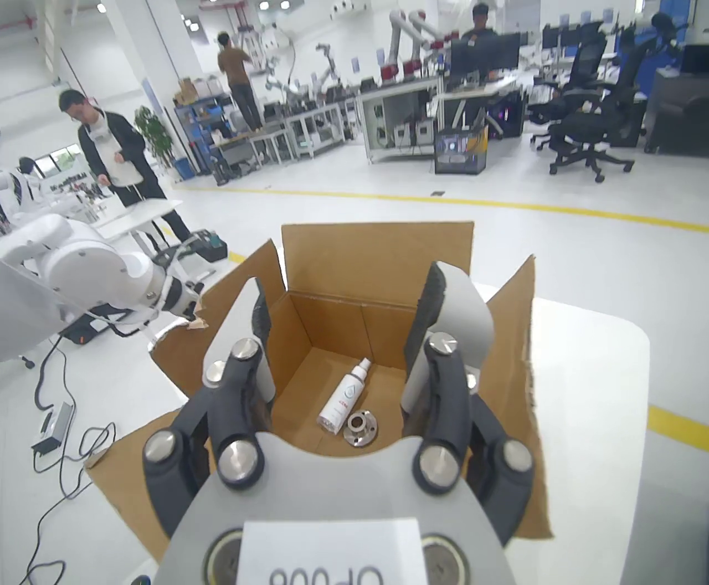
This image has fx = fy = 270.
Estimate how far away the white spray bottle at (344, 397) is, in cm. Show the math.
True span ≈ 13.7 cm
Opposite edges: (325, 428), (369, 360)
Span in the image = √((369 - 325)² + (428 - 360)²) = 81 px
Distance from the camera = focal length · true span / span in the image = 270 · 13.7 / 81 = 45.7 cm
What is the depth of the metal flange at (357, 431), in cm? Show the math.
True span ≈ 5.5 cm
Opposite edges: (347, 442), (373, 416)
Span in the image = √((373 - 347)² + (442 - 416)²) = 37 px
Distance from the camera = focal length · true span / span in the image = 270 · 5.5 / 37 = 40.1 cm
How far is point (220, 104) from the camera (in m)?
4.689
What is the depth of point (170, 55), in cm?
428.5
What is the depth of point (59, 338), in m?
1.900
